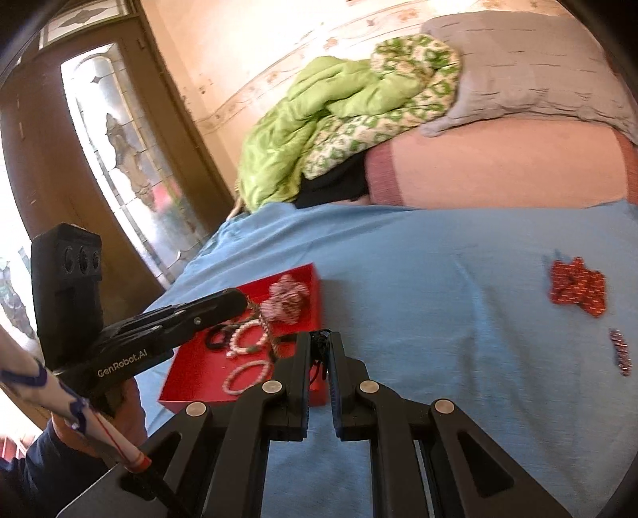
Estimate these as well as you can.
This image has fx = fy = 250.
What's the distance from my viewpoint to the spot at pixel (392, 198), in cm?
55.5 cm
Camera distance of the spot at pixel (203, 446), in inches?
2.1 in
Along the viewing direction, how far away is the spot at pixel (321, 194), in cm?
69.1 cm
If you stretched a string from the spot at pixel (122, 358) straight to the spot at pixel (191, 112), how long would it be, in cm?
136.0 cm
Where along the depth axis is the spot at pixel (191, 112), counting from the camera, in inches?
37.7 in
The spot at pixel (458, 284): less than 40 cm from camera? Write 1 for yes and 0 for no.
1
